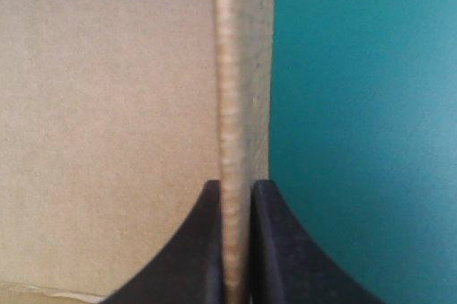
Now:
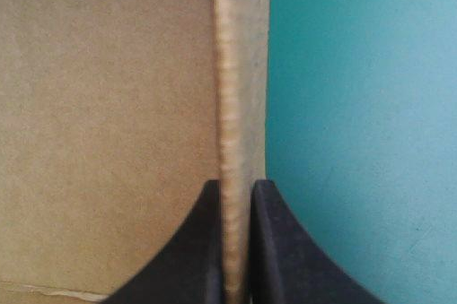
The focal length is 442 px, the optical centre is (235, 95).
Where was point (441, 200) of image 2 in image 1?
out of view
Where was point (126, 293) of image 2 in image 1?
on the gripper
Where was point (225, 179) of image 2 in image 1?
moved
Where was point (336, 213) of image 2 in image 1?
[426, 156]
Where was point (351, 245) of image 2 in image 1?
[441, 188]
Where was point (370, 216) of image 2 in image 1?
out of view
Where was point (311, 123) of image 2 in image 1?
[404, 65]
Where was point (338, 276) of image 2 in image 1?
on the gripper
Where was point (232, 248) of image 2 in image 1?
moved
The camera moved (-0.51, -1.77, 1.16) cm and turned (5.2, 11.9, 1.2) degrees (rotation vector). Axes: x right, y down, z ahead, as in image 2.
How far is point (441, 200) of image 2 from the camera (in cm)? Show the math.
Match in image 1: out of view, so can't triangulate
Depth ≈ 35.7 cm
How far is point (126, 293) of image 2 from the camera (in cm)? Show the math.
Match in image 1: it moves with the camera, so can't triangulate
Depth ≈ 6.9 cm
